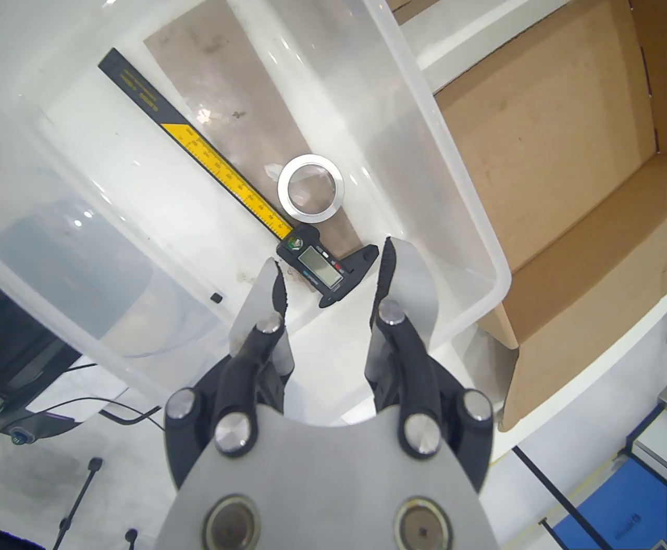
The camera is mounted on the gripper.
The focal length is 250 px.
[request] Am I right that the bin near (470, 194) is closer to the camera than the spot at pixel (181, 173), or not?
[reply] yes
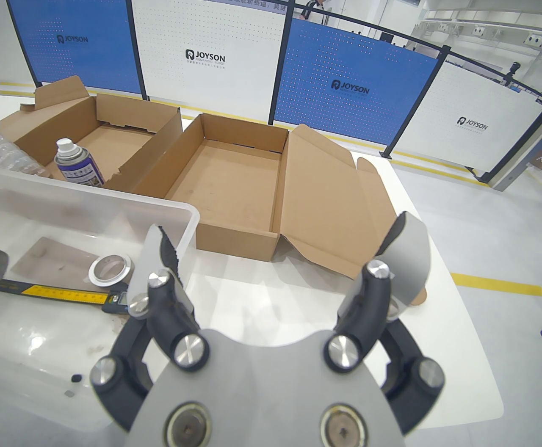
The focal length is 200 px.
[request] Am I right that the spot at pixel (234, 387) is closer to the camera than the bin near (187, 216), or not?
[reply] yes
